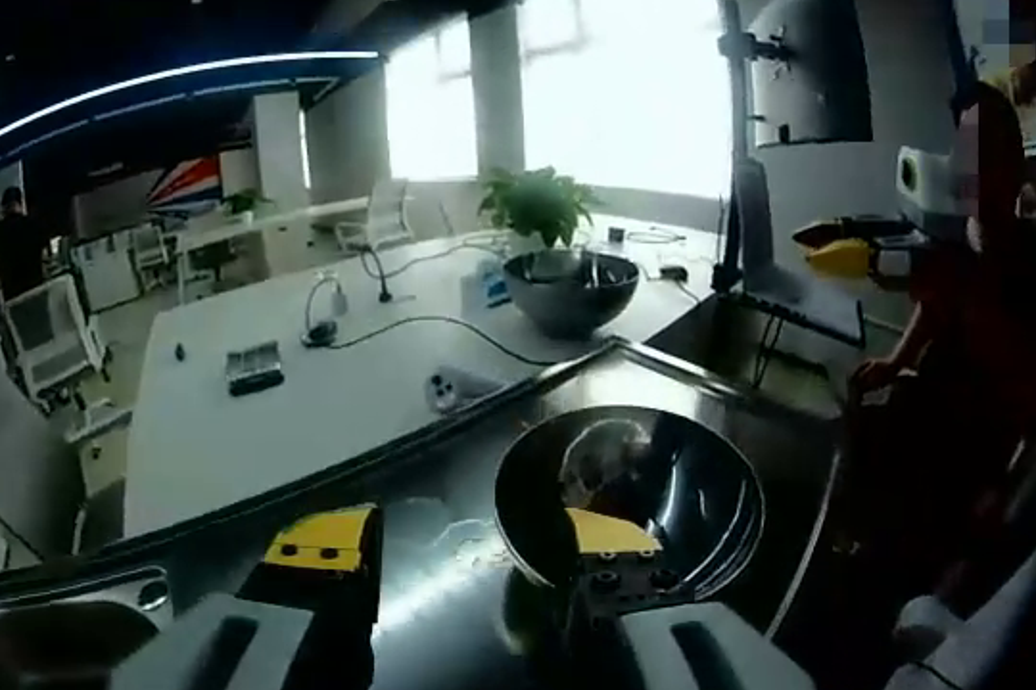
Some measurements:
> Is the bowl at [570, 292] narrower than a width of 40 centimetres?
yes
> Compared with the potted plant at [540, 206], is the bowl at [570, 292] closer to the camera or farther from it?
closer
